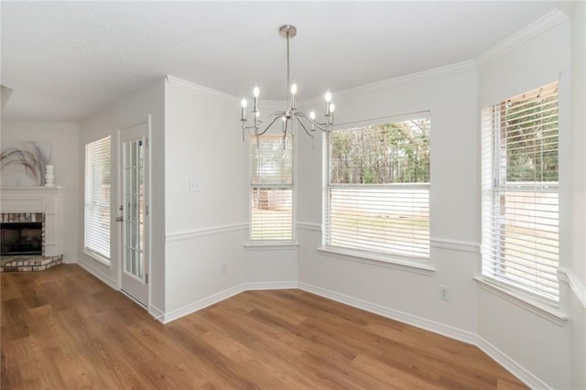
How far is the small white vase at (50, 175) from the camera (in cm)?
494.1
